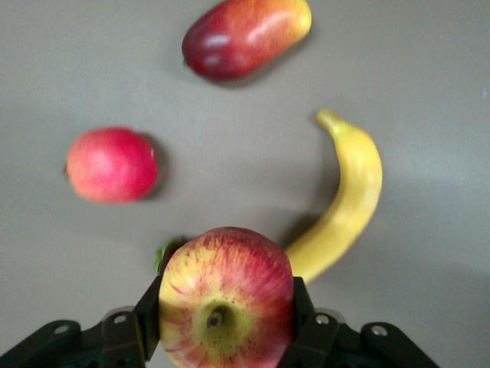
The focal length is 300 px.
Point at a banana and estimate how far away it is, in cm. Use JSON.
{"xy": [318, 248], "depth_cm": 29.1}
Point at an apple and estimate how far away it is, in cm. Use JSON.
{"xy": [225, 297], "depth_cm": 12.2}
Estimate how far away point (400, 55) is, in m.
0.30
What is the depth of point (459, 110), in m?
0.30
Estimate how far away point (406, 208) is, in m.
0.32
